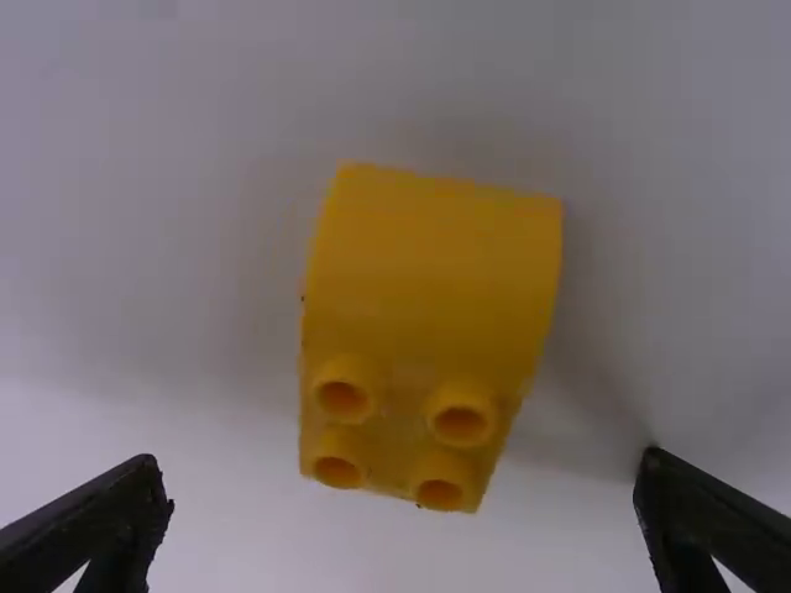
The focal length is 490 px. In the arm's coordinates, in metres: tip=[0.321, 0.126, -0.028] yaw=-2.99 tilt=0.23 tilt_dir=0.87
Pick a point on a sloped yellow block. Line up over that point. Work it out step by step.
Sloped yellow block: at (427, 298)
Spot straight below the gripper: (408, 441)
Error right in the picture ≈ 0.005 m
Error up in the picture ≈ 0.049 m
Picture right, in the arm's axes = (cos(yaw), sin(yaw)) = (cos(-2.99), sin(-2.99)) = (-0.989, -0.151)
Picture up, in the arm's axes = (-sin(yaw), cos(yaw)) = (0.151, -0.989)
Move = error right × picture right + error up × picture up = 0.005 × (-0.989, -0.151) + 0.049 × (0.151, -0.989) = (0.002, -0.049) m
Goal = tip + move = (0.321, 0.126) + (0.002, -0.049) = (0.323, 0.077) m
Length of the move = √(0.002² + (-0.049)²) = 0.049 m
Lined up before moving (within 0.02 m)? 0.049 ≥ 0.02, so no
